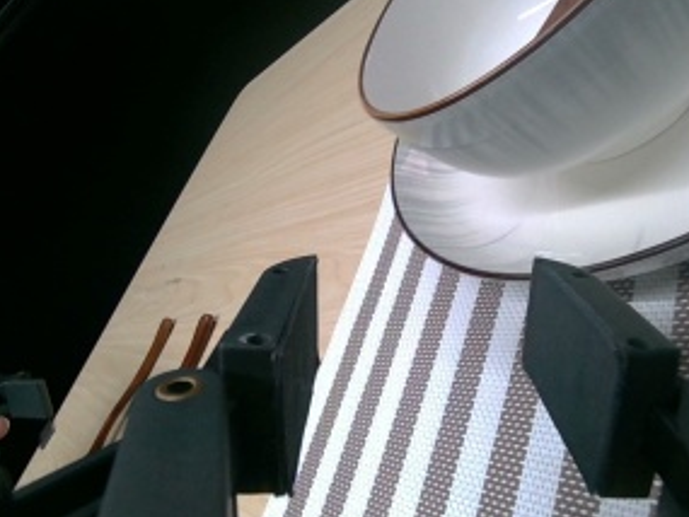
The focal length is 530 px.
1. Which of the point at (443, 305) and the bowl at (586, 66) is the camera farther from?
the point at (443, 305)
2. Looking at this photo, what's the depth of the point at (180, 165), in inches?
52.4 inches
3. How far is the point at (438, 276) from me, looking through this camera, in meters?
0.209 meters
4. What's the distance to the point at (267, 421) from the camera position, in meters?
0.075 meters
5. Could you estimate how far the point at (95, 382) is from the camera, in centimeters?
54.3 centimeters
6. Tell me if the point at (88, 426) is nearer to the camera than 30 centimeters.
no
